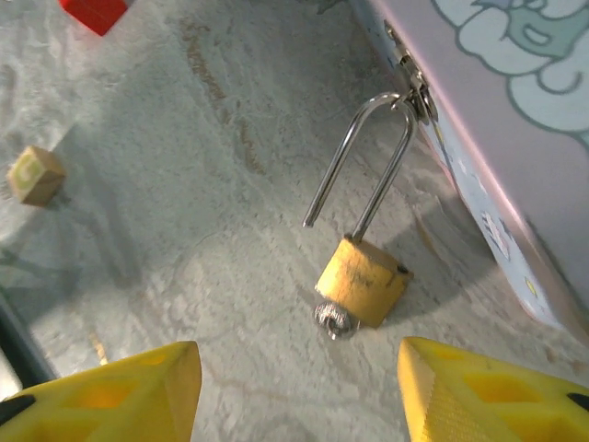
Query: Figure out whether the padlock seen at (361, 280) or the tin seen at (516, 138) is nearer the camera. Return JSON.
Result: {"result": "tin"}
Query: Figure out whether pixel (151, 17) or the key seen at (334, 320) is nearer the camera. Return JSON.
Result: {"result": "key seen at (334, 320)"}
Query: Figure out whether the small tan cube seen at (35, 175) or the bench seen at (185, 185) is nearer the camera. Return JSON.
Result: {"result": "bench"}
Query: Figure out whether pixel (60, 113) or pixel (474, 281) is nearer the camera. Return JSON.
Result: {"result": "pixel (474, 281)"}
